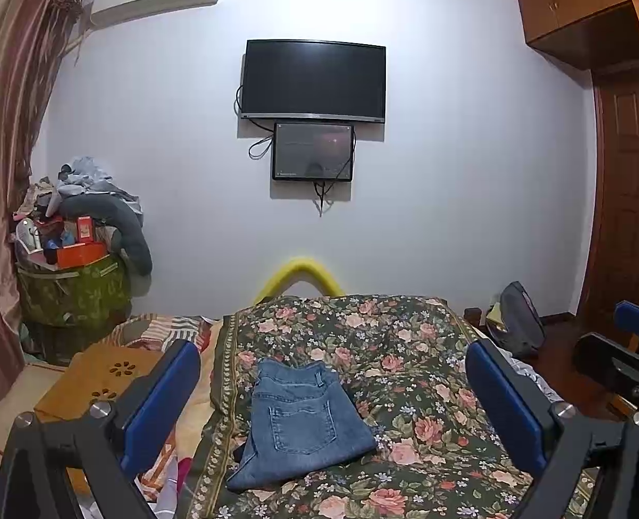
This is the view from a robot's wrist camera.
Depth to the television at x=312, y=80, please.
Answer:
approximately 1.42 metres
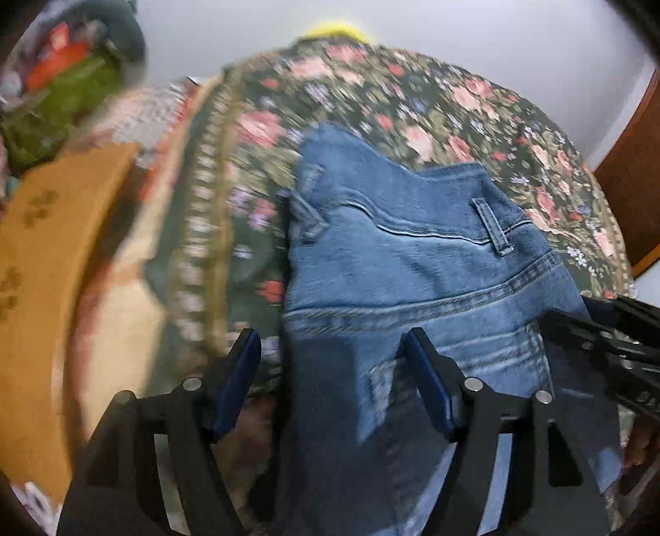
Depth to the floral bedspread at x=417, y=104, please.
Answer:
approximately 0.28 metres
